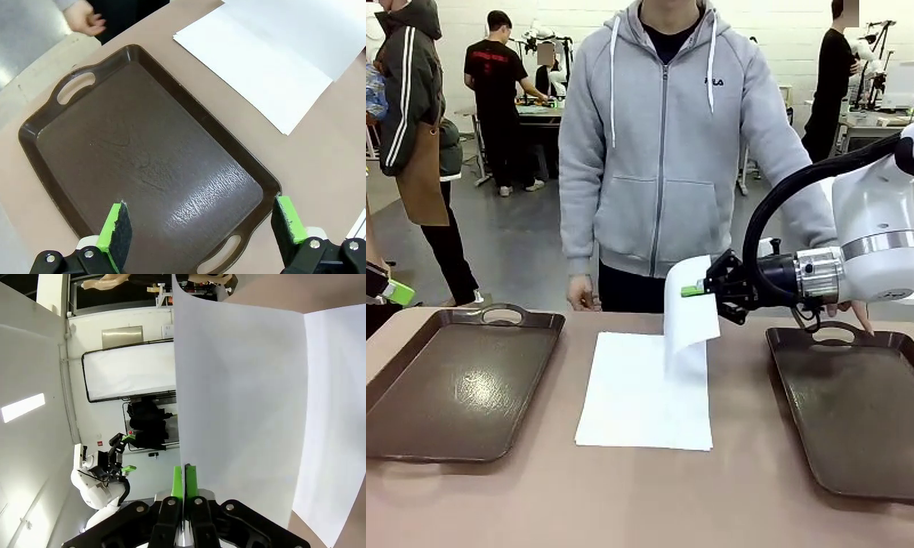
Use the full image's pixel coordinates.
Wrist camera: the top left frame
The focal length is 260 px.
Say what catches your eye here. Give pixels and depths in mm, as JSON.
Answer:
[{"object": "dark brown rectangular handled tray", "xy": [143, 165], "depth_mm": 417}]

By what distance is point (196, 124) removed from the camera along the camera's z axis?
1.446 feet

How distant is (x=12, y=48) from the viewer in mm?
1559

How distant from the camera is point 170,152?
1.392 ft

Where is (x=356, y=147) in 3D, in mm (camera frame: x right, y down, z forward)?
(340, 25, 434)

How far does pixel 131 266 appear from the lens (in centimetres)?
36.3

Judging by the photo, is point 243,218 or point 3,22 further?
point 3,22

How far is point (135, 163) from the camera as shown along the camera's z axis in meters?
0.42

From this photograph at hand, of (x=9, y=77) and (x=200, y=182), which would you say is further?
(x=9, y=77)

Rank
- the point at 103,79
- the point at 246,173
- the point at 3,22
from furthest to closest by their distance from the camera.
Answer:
the point at 3,22
the point at 103,79
the point at 246,173

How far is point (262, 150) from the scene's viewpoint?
43.1cm

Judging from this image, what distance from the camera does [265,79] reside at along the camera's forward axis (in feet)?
1.57

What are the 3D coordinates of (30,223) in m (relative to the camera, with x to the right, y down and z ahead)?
(-0.265, 0.154, 0.383)

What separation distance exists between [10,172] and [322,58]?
632mm

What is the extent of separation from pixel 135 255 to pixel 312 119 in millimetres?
394

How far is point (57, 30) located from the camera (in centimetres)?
160.2

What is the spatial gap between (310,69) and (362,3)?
0.20m

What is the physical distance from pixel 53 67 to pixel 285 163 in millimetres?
1556
